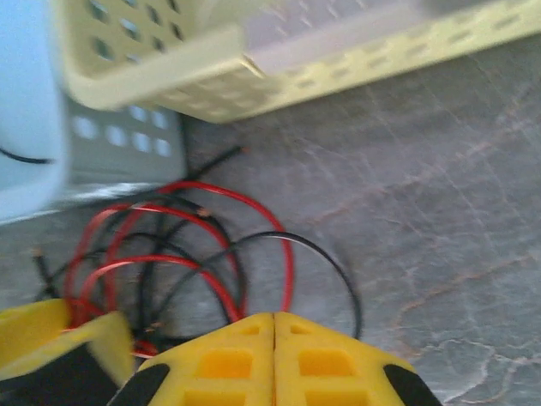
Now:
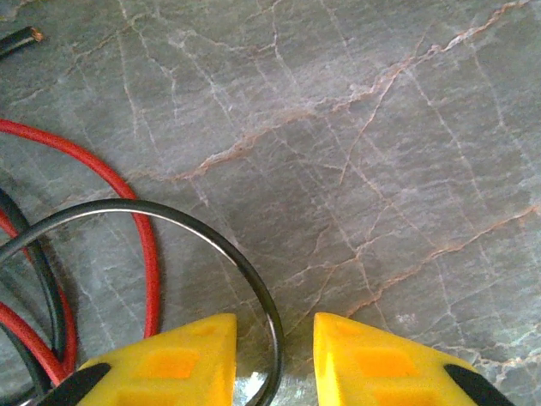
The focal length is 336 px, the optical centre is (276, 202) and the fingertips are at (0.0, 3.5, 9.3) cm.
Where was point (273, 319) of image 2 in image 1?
[355, 307]
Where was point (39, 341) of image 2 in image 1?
[230, 302]
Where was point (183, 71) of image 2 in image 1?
[312, 166]
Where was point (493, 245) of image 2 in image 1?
[501, 276]
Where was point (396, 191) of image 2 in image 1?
[434, 237]
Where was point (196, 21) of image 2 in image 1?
[321, 141]
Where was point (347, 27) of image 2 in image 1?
[403, 143]
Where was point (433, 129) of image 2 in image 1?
[457, 201]
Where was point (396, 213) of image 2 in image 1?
[434, 250]
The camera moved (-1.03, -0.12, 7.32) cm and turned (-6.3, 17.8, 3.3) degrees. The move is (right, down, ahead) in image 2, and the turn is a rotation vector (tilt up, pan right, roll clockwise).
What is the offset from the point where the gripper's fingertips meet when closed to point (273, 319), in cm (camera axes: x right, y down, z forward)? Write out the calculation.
Match in image 1: (355, 307)
Lens distortion: small
With the camera's turn undone = (355, 307) rotated by (6.3, -17.8, -3.3) degrees = (253, 264)
Parallax in y = 264 - 319 = -55 px
Pixels from centre = 264 - 202 = 62 px
Depth = (focal length * move down - pixels from centre * move ahead) / parallax = (336 * (-0.12) - 62 * 7.32) / (-55) = (-40.32 - 453.84) / (-55) = -494.16 / (-55) = 9.0 cm
Right of the camera = (x - centre x) * depth / focal length = (273 - 276) * 9.0 / 336 = -0.1 cm
Down from the camera = (y - centre y) * depth / focal length = (319 - 202) * 9.0 / 336 = 3.1 cm
Offset = (right, down, depth) - fingertips = (-0.1, 3.1, 9.0) - (0.0, 3.5, 9.3) = (-0.1, -0.4, -0.3) cm
Is that point where the fingertips would close? yes
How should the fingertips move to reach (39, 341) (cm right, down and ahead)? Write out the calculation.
Match in image 1: (230, 302)
Lens distortion: small
With the camera's turn undone = (230, 302) rotated by (6.3, -17.8, -3.3) degrees = (124, 276)
Parallax in x = 124 - 39 = 85 px
Pixels from centre = 124 - 276 = -152 px
Depth = (focal length * move right - pixels from centre * move ahead) / parallax = (336 * (-1.03) - (-152) * 7.32) / 85 = (-346.08 - (-1112.64)) / 85 = 766.56 / 85 = 9.0 cm
Right of the camera = (x - centre x) * depth / focal length = (39 - 276) * 9.0 / 336 = -6.3 cm
Down from the camera = (y - centre y) * depth / focal length = (341 - 202) * 9.0 / 336 = 3.7 cm
Offset = (right, down, depth) - fingertips = (-6.3, 3.7, 9.0) - (0.0, 3.5, 9.3) = (-6.3, 0.2, -0.3) cm
Is that point where the fingertips would close? no
